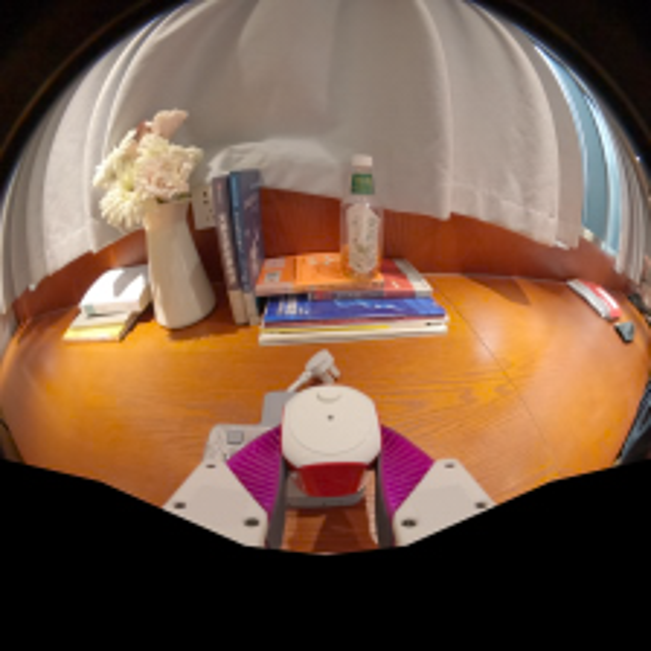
**Determine the distance from point (306,108) to point (332,312). Measure in millimetres. Just the number.**
403

**does point (265,286) sit further than 180 millimetres away from the lens
Answer yes or no.**
yes

**Which is further off, point (408,158) or point (181,321)?**
point (181,321)

**So which is further, point (292,242) or point (292,312)?**
point (292,242)

